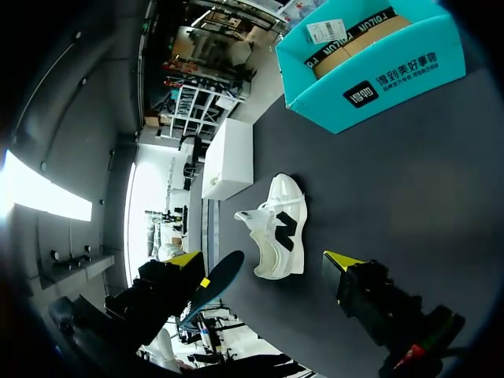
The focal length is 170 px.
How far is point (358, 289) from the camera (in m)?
0.057
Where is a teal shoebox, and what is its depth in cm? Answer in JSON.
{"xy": [350, 98], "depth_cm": 23.4}
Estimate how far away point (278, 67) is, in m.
2.189
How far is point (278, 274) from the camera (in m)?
0.374
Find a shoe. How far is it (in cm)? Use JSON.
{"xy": [276, 224], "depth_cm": 39.5}
